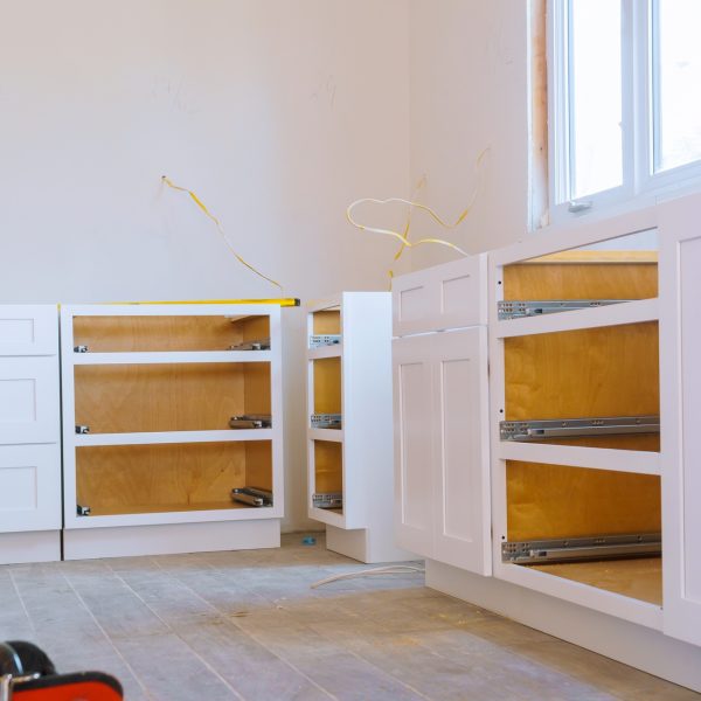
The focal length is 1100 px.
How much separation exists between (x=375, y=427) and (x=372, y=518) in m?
0.28

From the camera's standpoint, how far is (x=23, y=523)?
11.3 ft

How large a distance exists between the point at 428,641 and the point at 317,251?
2.25 m

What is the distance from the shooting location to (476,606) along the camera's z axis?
2.63 meters

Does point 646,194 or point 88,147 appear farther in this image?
point 88,147

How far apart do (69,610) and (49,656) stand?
1.63 ft

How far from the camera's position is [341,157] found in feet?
14.2

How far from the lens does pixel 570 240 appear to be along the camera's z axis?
6.97 feet

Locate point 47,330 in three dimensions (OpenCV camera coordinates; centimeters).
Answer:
(-97, -7, 349)

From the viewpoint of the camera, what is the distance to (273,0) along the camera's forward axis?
14.0 feet

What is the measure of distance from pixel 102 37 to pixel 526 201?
1.71m

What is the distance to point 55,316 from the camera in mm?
3508

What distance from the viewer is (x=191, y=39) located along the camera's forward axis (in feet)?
13.5

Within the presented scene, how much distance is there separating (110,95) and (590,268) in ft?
7.44

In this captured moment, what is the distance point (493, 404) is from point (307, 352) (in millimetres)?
1325

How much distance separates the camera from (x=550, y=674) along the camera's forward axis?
1.99 m

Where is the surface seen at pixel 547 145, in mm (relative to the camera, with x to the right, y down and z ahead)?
(613, -638, 3410)

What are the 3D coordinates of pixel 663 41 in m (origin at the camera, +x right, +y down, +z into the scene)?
(0.80, -0.80, 2.82)

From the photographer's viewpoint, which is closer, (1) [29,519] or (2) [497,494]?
(2) [497,494]

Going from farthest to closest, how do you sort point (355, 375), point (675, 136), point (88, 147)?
point (88, 147) → point (355, 375) → point (675, 136)

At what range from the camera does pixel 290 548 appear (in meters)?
3.72

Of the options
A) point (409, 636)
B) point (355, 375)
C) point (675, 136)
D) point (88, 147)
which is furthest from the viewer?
point (88, 147)

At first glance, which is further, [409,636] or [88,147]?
[88,147]
